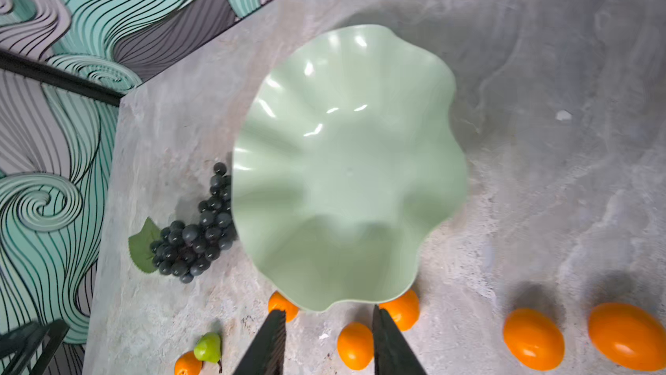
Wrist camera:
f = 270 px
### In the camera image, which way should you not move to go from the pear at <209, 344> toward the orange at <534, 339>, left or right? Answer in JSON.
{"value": "left"}

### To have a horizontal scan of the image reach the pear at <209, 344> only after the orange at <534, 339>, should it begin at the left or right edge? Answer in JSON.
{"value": "right"}

